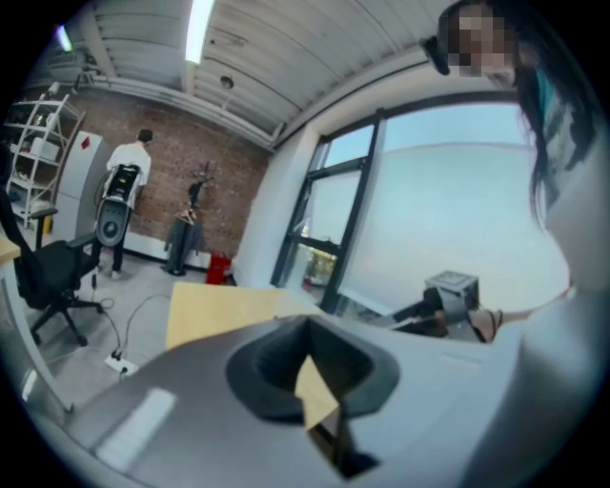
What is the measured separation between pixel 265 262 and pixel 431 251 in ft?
5.311

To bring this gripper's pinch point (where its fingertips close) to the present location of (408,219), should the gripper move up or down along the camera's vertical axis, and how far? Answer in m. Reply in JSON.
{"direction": "up", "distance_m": 0.221}

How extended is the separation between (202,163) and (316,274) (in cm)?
245.3

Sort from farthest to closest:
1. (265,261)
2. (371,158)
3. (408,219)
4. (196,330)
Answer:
(265,261), (371,158), (408,219), (196,330)

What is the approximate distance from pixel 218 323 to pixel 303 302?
0.455 metres

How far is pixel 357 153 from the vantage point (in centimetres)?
135.3

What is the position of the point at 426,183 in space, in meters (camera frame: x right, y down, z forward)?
(0.819, -0.420, 0.774)

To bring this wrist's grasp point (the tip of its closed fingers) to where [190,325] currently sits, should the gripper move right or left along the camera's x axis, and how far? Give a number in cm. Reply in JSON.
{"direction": "left", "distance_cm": 32.5}

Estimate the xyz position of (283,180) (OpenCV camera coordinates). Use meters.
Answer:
(-0.290, -0.795, 1.684)

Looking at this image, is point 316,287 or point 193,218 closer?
point 316,287

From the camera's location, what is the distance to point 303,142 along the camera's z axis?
1691 millimetres

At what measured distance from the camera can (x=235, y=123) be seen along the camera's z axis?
1.736 metres

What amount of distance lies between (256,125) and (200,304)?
307.1cm

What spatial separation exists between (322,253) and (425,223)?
3.233ft

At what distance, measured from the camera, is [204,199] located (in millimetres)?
1997

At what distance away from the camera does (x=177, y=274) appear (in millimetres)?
1684

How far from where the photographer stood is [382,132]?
1.067 metres

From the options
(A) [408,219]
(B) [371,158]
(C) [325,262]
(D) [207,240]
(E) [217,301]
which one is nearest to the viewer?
(E) [217,301]

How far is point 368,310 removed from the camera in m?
0.956

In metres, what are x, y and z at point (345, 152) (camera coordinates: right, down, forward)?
(0.460, -1.097, 1.519)

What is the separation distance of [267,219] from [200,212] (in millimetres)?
1285

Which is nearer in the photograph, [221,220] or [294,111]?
[294,111]

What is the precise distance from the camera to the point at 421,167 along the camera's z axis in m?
0.807

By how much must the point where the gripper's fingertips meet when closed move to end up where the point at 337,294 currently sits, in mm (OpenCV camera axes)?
(233, 334, 964)

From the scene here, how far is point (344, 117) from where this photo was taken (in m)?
1.361

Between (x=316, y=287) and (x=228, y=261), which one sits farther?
(x=228, y=261)

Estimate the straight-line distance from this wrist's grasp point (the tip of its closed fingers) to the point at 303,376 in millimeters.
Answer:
301
